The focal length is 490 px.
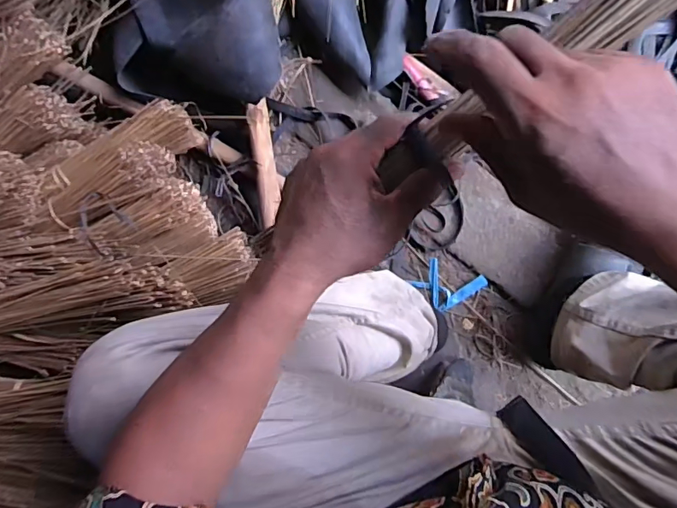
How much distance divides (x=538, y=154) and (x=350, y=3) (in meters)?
0.525

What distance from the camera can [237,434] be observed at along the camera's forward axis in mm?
352

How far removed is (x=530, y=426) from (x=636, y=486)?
0.093m

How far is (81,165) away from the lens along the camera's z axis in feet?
2.087

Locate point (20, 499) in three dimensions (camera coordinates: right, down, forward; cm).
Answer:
(-34.6, 26.6, 52.9)

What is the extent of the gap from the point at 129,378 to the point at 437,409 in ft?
0.974

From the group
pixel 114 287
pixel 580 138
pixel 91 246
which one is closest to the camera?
pixel 580 138

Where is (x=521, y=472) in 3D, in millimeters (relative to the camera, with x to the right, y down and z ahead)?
(137, 163, 364)

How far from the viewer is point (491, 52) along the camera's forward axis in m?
0.241

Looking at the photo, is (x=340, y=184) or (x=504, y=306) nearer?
(x=340, y=184)

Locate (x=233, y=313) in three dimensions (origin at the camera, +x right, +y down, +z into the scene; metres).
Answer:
(-0.071, 0.040, 0.331)

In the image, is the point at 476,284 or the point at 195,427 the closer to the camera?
the point at 195,427

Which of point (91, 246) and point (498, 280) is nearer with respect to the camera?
point (91, 246)

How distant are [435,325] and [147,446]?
1.309 feet

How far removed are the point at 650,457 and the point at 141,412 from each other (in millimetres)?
411

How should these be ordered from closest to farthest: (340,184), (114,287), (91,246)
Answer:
(340,184), (114,287), (91,246)

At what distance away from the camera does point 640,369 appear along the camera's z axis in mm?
508

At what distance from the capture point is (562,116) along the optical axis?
0.227m

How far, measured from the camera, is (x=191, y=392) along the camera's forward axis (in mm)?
328

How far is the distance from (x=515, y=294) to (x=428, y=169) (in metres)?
0.413

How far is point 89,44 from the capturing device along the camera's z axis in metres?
0.683

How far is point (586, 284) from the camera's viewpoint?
0.590 metres

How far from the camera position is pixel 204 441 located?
1.088 ft
